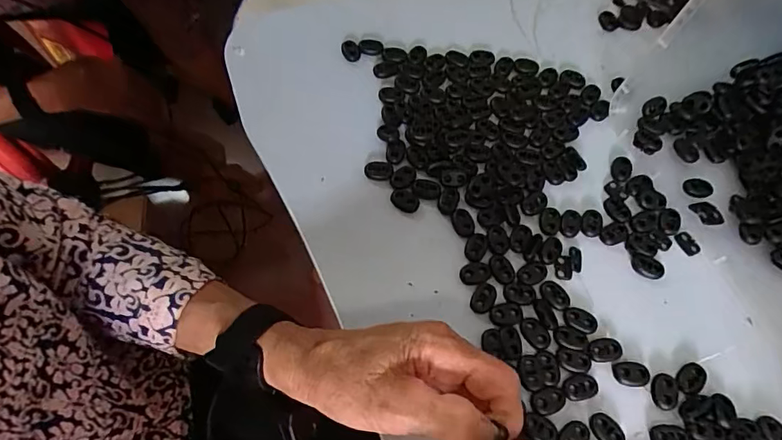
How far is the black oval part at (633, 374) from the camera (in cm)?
29.8
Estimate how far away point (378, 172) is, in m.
0.36
